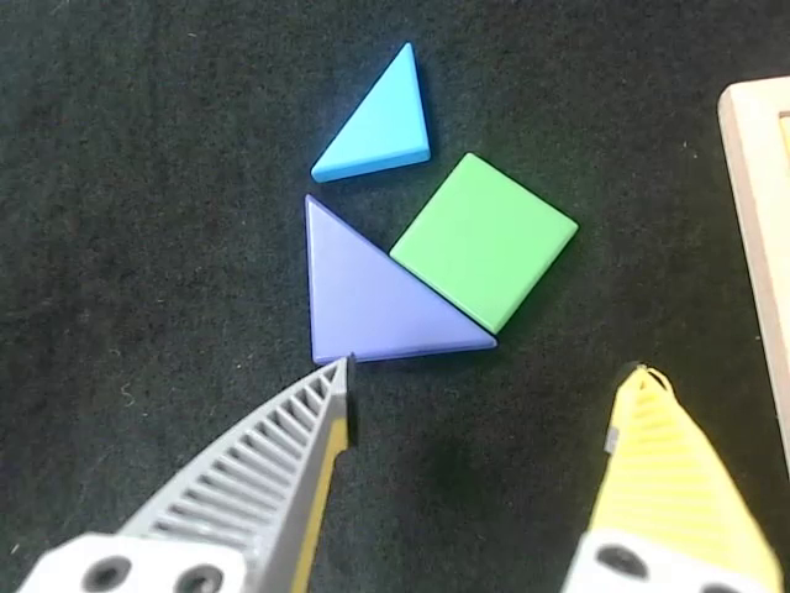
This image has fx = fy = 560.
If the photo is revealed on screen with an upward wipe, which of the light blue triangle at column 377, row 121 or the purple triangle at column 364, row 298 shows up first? The purple triangle
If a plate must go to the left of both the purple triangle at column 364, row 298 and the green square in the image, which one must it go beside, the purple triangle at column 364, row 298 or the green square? The purple triangle
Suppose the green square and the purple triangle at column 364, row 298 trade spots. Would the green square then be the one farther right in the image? No
